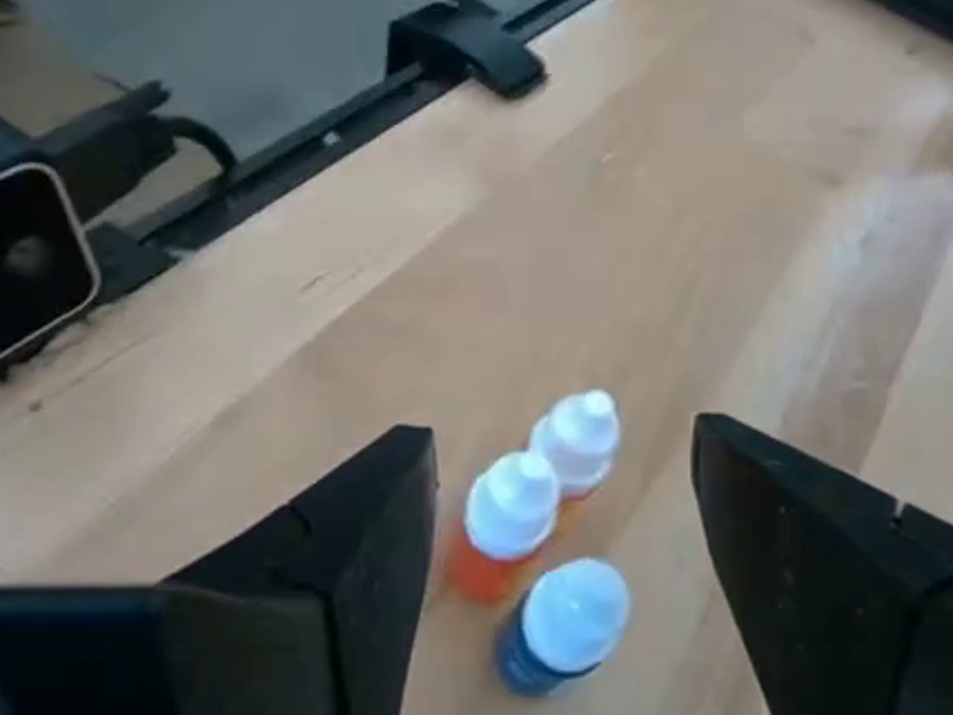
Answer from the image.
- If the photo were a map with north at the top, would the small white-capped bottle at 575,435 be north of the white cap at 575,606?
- Yes.
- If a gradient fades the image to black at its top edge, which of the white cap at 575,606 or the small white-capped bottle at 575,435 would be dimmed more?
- The small white-capped bottle.
